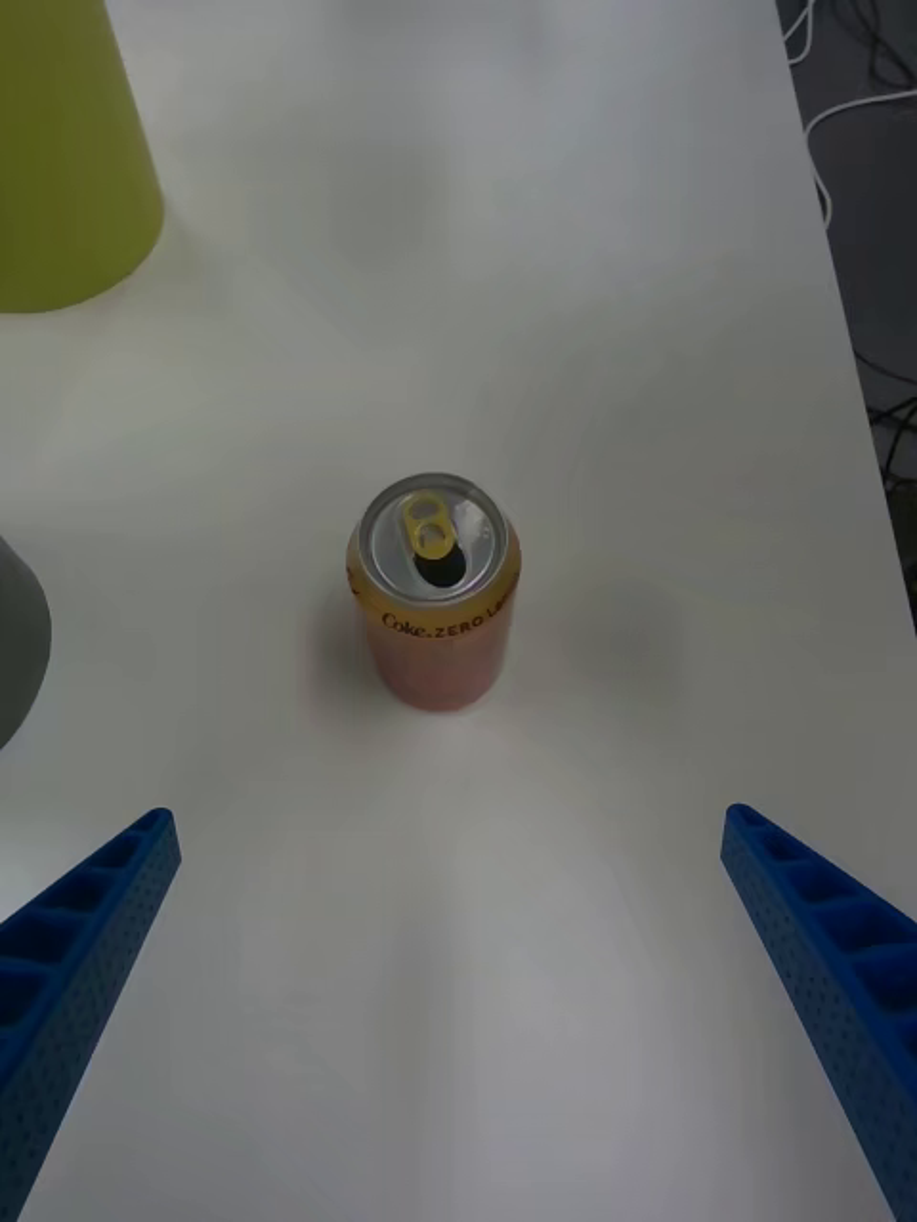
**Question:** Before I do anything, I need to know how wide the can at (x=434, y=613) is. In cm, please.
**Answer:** 5.9 cm

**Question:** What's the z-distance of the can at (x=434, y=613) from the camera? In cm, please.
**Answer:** 26.3 cm

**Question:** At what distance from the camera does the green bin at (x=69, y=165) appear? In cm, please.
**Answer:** 41.6 cm

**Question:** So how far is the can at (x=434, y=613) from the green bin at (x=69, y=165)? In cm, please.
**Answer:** 36.1 cm

